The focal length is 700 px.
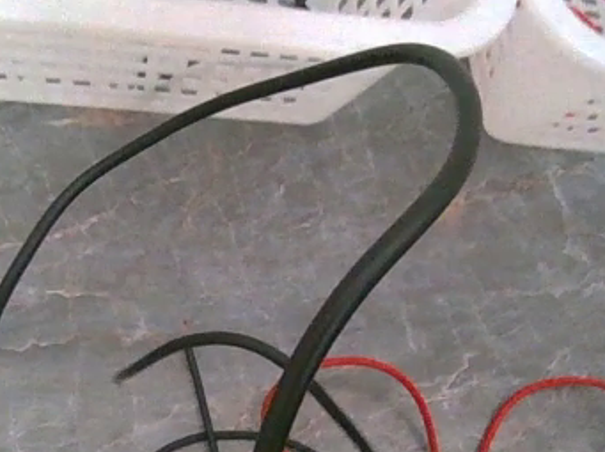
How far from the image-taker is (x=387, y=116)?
351 mm

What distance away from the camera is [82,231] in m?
0.285

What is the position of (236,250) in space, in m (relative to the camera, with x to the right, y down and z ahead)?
(-0.028, 0.011, 0.299)

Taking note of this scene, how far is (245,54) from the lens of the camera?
0.795 feet

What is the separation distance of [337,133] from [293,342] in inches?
4.22

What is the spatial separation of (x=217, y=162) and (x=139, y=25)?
0.113 metres

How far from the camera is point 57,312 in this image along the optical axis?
0.876ft

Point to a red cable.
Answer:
[421,403]

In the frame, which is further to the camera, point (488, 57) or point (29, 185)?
point (488, 57)

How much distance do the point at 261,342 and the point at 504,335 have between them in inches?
4.40

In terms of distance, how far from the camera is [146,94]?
285 millimetres

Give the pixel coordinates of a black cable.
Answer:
(385, 234)

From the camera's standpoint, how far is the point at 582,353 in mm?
322

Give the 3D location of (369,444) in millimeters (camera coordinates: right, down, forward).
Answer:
(27, 88, 277)

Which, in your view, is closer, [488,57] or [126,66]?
[126,66]

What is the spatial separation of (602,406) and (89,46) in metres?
0.260

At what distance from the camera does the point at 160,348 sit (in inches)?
10.68

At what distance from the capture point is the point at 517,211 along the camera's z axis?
13.65 inches
